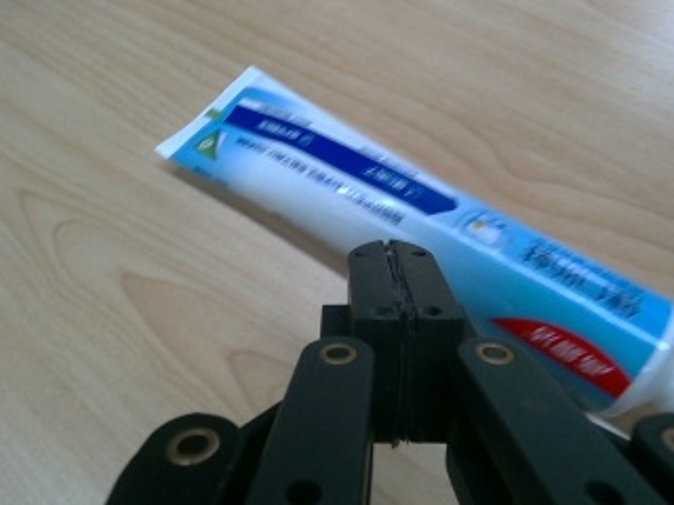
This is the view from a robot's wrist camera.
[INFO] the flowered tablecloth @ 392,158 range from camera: Not visible
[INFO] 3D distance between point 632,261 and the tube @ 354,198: 103 millimeters
